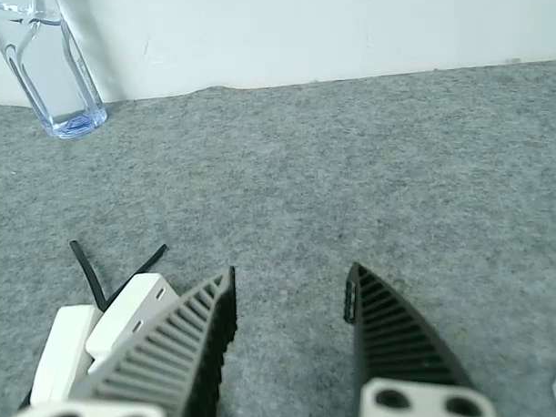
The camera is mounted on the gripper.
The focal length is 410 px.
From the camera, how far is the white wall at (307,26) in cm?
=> 39.6
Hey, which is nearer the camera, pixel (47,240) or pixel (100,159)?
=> pixel (47,240)
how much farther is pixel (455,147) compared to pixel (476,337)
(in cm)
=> 11.8
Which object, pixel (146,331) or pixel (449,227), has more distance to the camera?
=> pixel (449,227)
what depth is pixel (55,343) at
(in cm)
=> 19.7
